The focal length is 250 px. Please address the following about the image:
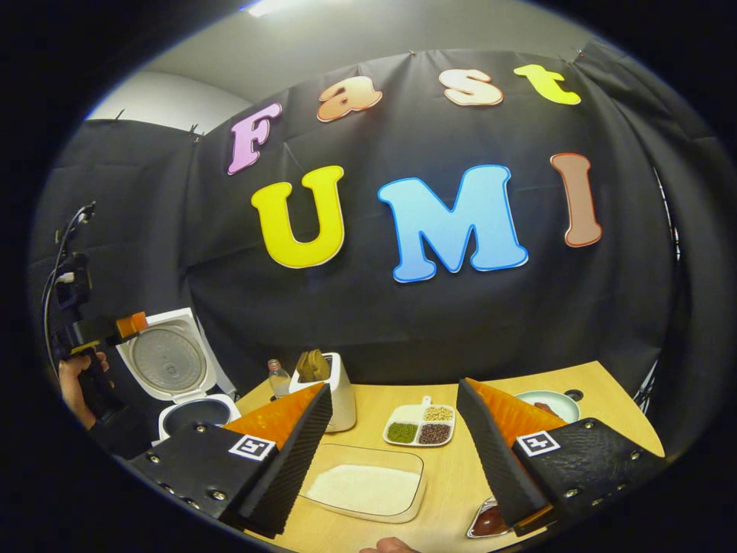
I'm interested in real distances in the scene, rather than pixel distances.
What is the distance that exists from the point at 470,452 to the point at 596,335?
1.783 ft

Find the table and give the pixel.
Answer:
(453, 475)

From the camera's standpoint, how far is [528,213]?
0.526 metres

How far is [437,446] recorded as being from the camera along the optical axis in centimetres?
38.0

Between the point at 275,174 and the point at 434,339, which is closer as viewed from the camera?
the point at 434,339

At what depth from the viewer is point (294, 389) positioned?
0.477 metres

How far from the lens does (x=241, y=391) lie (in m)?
0.780

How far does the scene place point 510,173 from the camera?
1.729 feet

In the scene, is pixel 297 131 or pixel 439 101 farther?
pixel 297 131

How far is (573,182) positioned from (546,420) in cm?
72.7

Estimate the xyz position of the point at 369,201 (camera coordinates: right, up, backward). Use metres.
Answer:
(0.000, 0.232, -0.652)

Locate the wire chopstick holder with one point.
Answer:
(476,529)

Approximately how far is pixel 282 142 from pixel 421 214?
1.869 feet

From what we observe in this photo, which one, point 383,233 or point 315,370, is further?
point 383,233

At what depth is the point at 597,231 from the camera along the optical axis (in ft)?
1.497

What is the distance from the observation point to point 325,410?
0.123 m

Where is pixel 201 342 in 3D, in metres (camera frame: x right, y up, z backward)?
(-0.394, -0.168, -0.463)

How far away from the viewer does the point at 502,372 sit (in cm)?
59.2

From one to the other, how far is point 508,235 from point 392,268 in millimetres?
322
